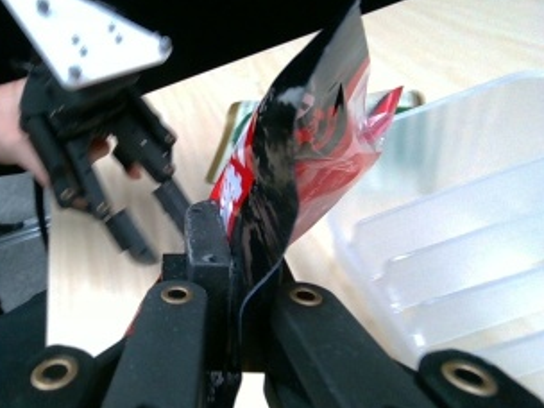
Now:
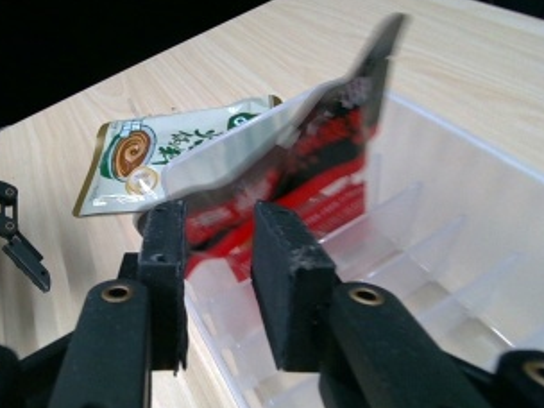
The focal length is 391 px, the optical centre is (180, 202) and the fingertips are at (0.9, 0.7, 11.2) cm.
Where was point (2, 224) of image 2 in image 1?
[162, 165]
